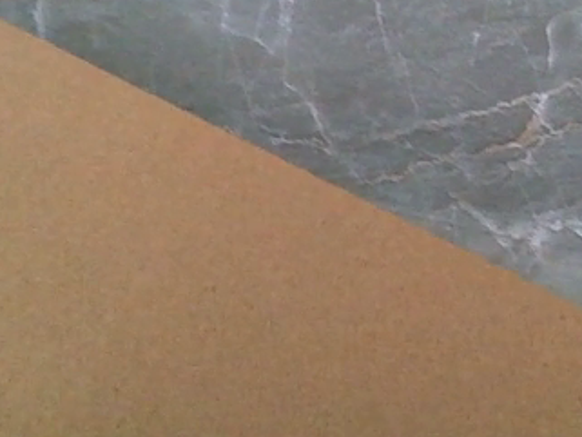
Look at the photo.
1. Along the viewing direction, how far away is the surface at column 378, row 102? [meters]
0.172 m
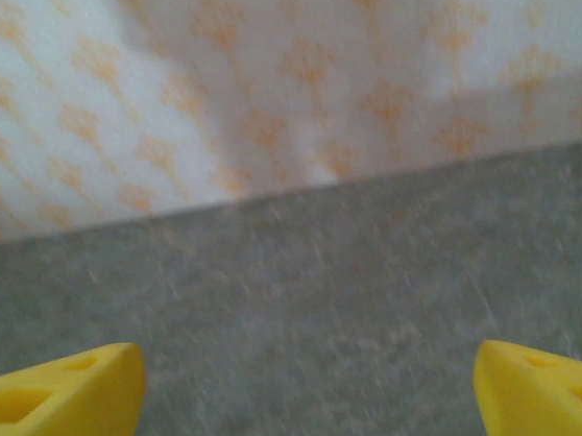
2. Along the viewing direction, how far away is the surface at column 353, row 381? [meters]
0.338 m
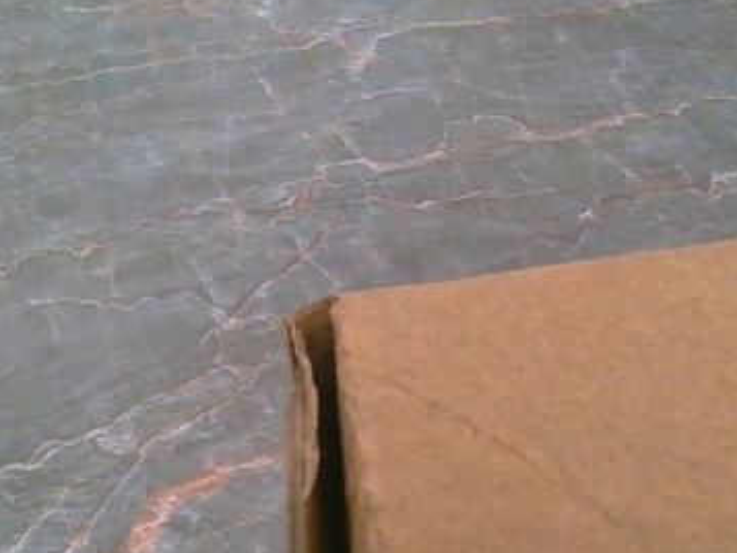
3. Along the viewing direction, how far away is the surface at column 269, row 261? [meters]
0.252 m
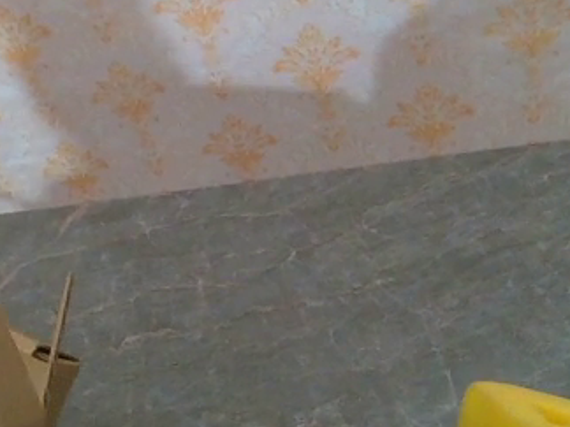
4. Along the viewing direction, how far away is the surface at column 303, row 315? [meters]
0.447 m
